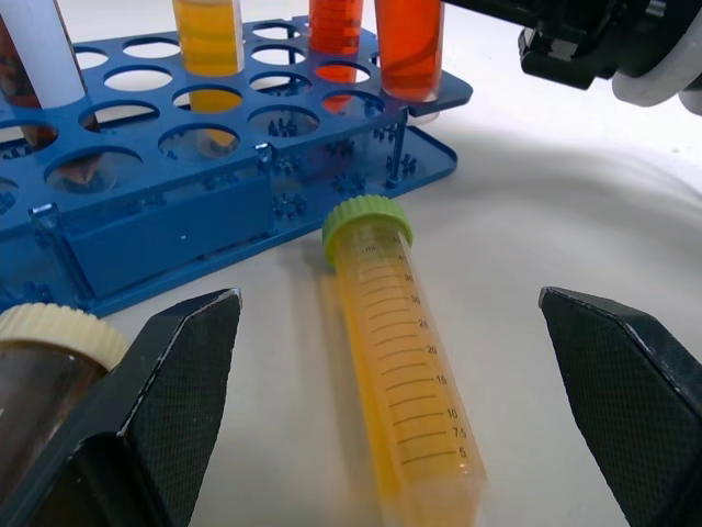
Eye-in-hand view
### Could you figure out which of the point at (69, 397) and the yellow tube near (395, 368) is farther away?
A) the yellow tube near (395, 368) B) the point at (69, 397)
A

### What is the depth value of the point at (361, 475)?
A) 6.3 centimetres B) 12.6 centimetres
B

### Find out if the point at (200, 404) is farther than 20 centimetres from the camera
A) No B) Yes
A

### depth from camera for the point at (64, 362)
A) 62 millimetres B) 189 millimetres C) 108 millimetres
C

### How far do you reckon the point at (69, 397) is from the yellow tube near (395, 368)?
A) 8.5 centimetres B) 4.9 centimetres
A

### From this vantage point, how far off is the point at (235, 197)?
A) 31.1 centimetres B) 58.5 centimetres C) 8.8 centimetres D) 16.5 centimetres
D

